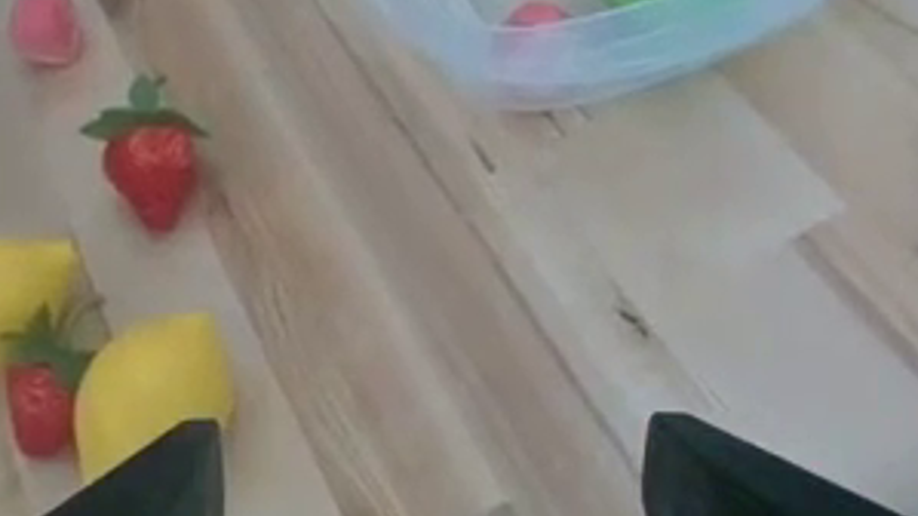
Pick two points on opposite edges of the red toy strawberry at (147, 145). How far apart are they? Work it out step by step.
Physical span ≈ 3.8 cm
Edge pixels: (118, 109), (189, 197)
Span in pixels = √((189 - 118)² + (197 - 109)²) = 113 px
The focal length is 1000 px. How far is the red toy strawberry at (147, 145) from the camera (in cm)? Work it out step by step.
Distance = focal length × physical span / span in pixels = 1000 × 3.8 / 113 = 33.6 cm
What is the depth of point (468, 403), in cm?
29.5
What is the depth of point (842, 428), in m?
0.267
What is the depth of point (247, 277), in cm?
33.4
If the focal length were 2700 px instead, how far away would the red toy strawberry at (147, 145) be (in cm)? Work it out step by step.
Distance = focal length × physical span / span in pixels = 2700 × 3.8 / 113 = 90.8 cm
